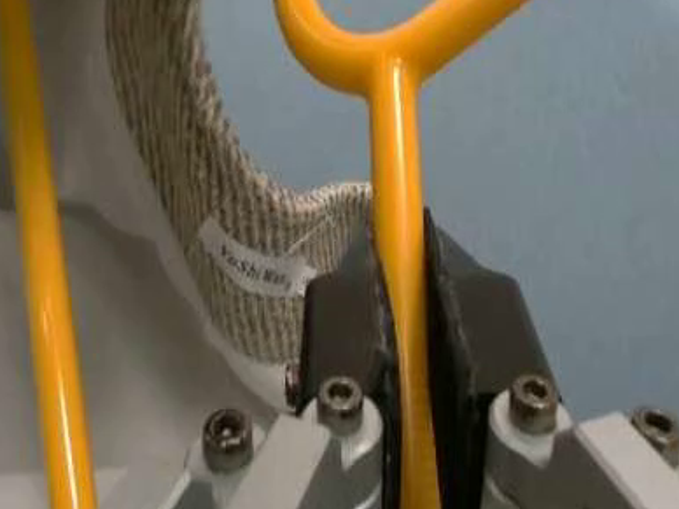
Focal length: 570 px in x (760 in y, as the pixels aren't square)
Q: Can you tell how far the spot at pixel column 468, row 70 is from the camera in cm?
A: approximately 52.5 cm
Q: what depth is the spot at pixel column 606, row 399 at
[cm]
A: approximately 47.8 cm
Q: I'm trying to figure out how much farther back the spot at pixel column 275, row 128 is than the spot at pixel column 644, row 42. Any idea in cm?
A: approximately 18.4 cm
Q: I'd like the distance from the camera to the spot at pixel column 251, row 126. [cm]
A: approximately 65.1 cm
Q: distance from camera to the spot at pixel column 340, row 63 in cm?
A: approximately 13.9 cm
